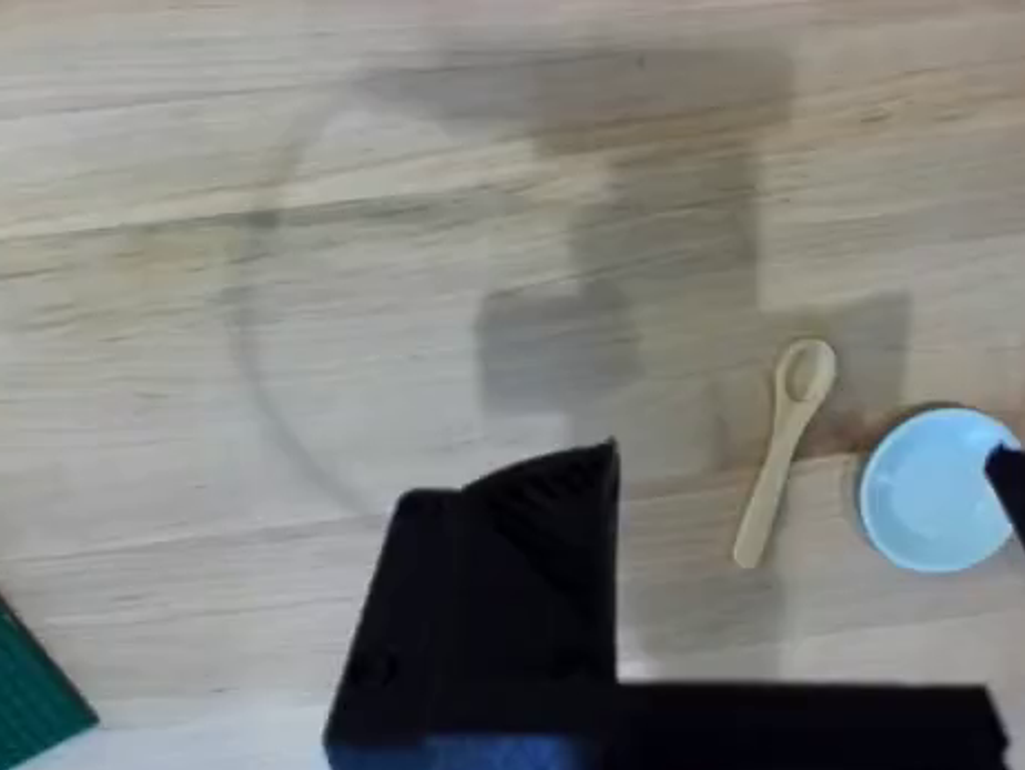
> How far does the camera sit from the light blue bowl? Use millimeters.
It's about 378 mm away.
